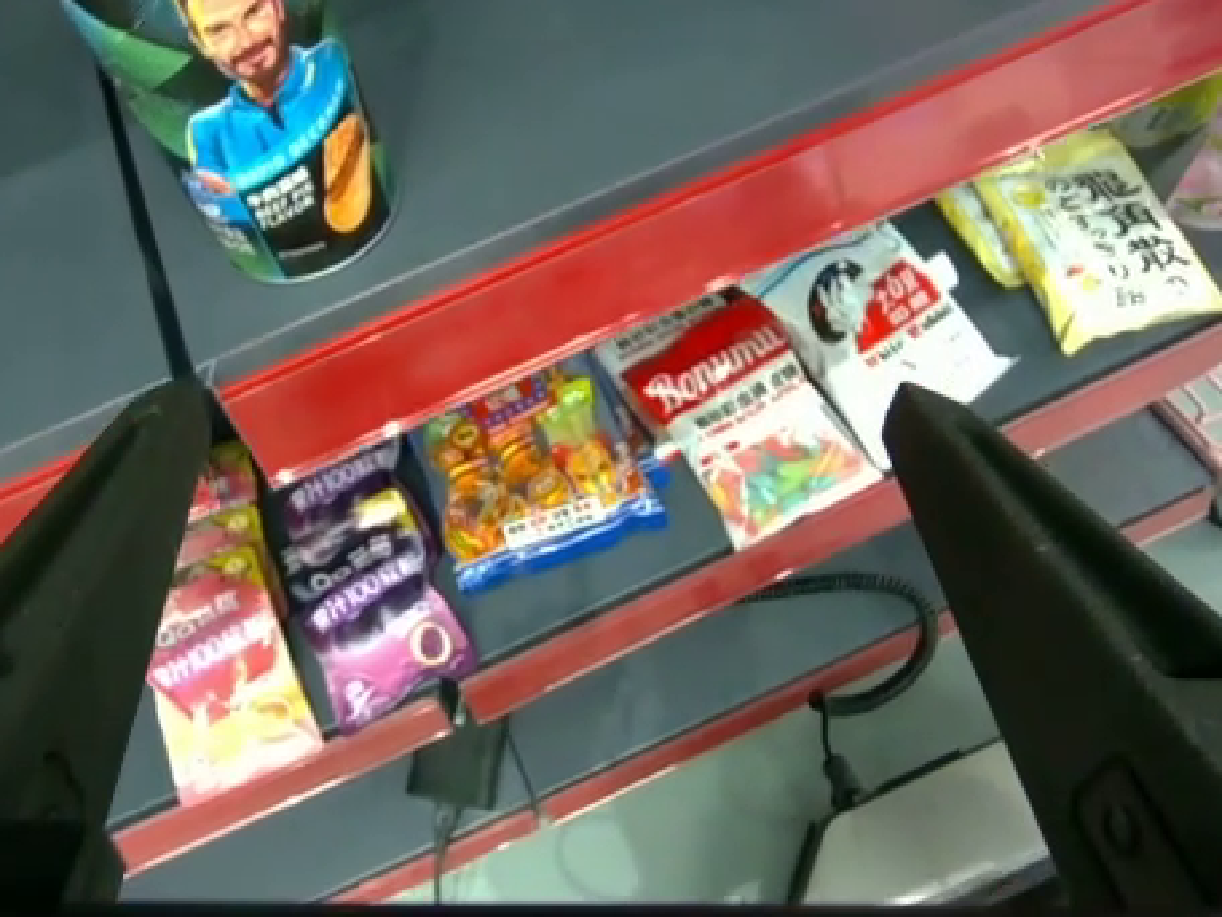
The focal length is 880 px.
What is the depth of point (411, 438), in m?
0.691
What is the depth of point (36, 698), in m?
0.076
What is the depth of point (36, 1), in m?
0.407
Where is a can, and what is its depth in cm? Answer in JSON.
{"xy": [205, 22], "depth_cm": 21.3}
